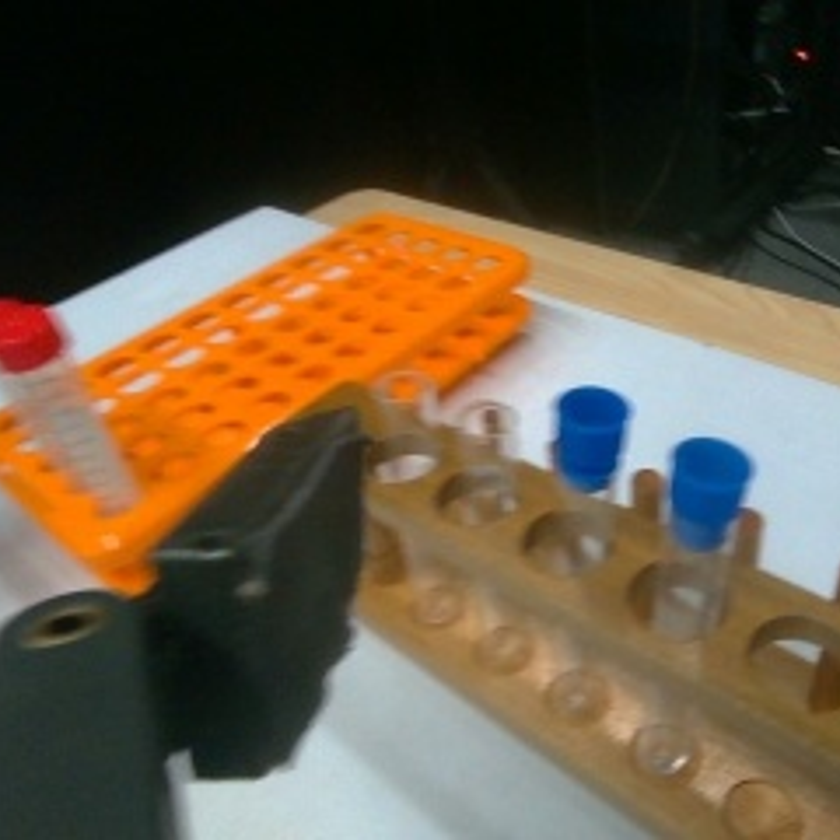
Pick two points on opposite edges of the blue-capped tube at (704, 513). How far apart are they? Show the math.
Real span ≈ 4.3 cm
Endpoints: (687, 637), (715, 439)
Apparent span = √((715 − 687)² + (637 − 439)²) = 200 px
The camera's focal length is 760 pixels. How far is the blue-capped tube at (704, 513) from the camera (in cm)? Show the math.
Distance from the camera = focal length × real span ÷ apparent span = 760 × 4.3 ÷ 200 = 16.3 cm
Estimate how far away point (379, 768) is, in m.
0.23
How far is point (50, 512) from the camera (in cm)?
27.4
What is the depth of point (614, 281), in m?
0.49
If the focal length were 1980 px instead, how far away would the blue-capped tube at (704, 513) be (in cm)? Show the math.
Distance from the camera = focal length × real span ÷ apparent span = 1980 × 4.3 ÷ 200 = 42.6 cm
